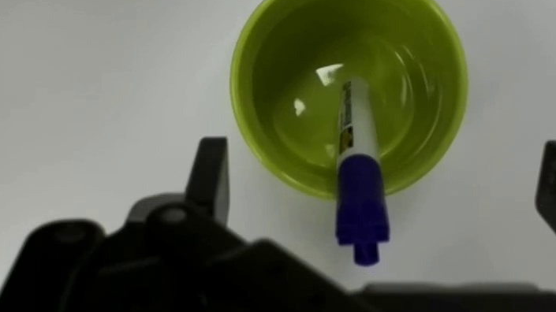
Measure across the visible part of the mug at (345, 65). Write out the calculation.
Physical size ≈ 8.4 cm
Edge pixels: (240, 36), (465, 100)
Size in the image = √((465 - 240)² + (100 - 36)²) = 234 px
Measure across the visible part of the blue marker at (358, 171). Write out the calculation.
Physical size ≈ 1.4 cm
Edge pixels: (337, 171), (380, 171)
Size in the image = 380 - 337 = 43 px
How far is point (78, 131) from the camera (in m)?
0.31
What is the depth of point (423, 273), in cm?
29.2
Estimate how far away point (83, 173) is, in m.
0.31
